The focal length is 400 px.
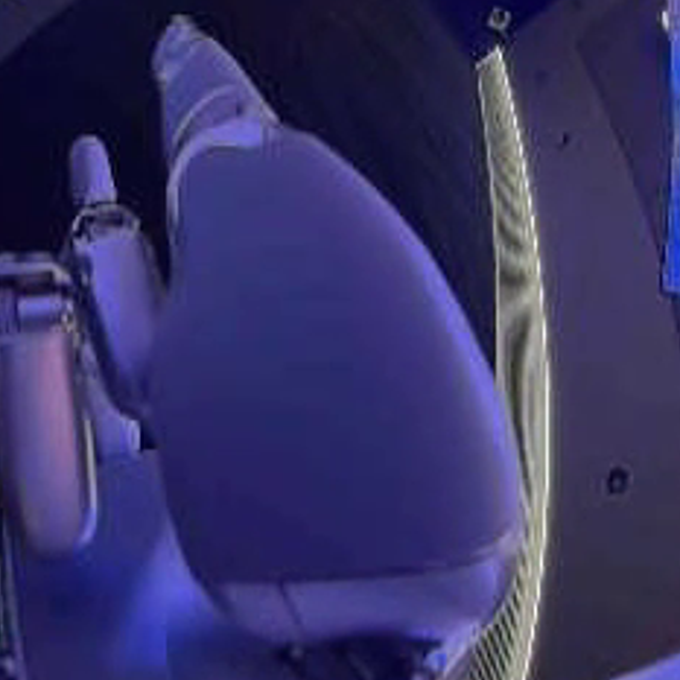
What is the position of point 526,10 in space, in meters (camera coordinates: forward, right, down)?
(2.360, 1.493, -1.711)

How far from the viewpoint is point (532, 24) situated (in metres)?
2.378

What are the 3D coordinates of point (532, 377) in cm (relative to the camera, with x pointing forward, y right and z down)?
(166.6, 82.2, 15.8)

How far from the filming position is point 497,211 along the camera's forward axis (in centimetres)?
199.8

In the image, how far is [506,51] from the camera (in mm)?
2553

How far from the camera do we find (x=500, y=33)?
2.549 meters

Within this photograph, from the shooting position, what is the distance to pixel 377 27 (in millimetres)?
1546

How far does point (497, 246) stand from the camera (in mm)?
1914

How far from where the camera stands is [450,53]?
2.277m

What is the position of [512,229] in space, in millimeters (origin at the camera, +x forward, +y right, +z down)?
(1932, 881, -391)

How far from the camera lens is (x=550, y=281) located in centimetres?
177.4

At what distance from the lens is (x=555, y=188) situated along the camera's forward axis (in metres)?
1.922
